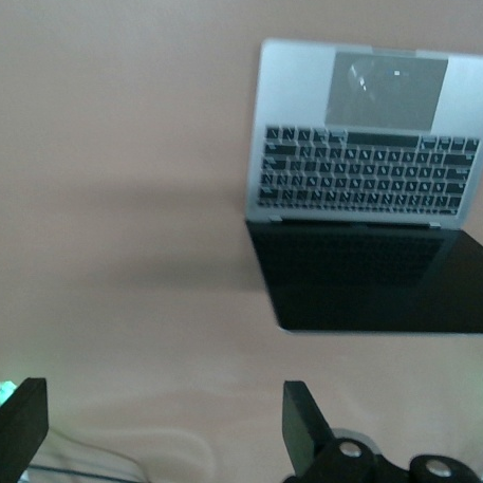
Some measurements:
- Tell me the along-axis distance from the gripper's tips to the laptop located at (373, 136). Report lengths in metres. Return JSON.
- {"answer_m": 0.350}
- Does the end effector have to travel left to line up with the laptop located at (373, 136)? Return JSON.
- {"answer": false}
